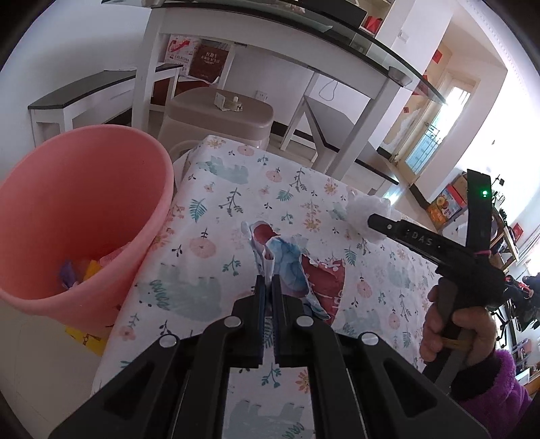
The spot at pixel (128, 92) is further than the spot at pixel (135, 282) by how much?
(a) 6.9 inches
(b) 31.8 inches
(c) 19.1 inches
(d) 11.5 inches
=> b
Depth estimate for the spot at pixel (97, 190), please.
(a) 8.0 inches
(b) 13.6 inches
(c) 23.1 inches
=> a
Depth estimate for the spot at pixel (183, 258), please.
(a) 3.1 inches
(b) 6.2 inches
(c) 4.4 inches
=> b
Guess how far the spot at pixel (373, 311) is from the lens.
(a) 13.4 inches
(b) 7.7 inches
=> b
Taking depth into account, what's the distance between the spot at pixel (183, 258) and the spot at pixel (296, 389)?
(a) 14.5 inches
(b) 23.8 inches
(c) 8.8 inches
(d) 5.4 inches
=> d
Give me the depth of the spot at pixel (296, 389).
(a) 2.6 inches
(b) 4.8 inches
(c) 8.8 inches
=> b
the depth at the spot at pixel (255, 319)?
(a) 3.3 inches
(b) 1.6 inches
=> a
